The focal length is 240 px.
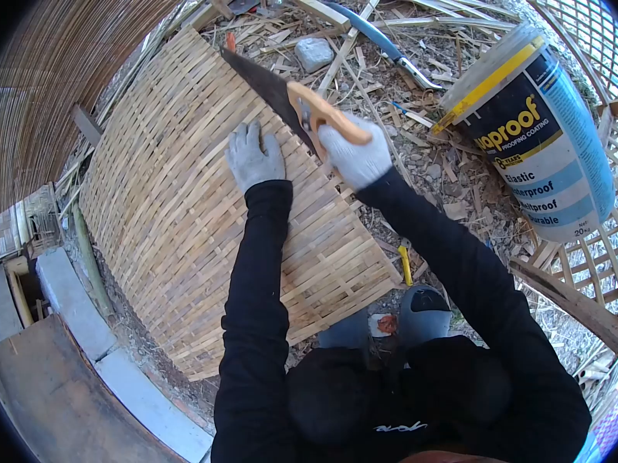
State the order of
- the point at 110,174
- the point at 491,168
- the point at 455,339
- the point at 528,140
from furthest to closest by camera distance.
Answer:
the point at 110,174 → the point at 491,168 → the point at 455,339 → the point at 528,140

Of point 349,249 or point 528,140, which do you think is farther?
point 349,249

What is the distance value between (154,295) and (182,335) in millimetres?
168

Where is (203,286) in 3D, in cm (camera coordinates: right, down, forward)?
(-28.9, 14.9, 58.9)

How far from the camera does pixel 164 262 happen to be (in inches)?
24.64

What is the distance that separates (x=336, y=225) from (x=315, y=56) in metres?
0.418

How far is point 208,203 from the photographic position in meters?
0.537

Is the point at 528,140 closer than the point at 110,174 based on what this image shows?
Yes

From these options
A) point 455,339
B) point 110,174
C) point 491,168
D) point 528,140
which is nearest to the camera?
point 528,140

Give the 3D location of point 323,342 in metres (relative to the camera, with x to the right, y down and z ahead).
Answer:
(0.034, 0.273, 0.538)

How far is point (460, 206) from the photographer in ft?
1.538

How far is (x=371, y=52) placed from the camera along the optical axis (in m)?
0.474

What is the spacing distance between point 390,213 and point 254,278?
214 mm

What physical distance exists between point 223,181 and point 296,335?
40.6 centimetres

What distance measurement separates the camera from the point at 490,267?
0.242 metres

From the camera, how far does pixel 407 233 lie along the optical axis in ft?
1.005

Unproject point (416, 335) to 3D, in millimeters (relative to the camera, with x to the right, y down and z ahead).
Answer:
(255, 253, 490)

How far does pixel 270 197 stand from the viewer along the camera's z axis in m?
0.425

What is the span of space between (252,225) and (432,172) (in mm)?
409

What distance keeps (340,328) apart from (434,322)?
0.230m

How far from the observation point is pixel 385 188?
290 mm

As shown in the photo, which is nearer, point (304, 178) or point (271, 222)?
point (271, 222)

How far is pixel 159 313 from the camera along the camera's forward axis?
0.696m
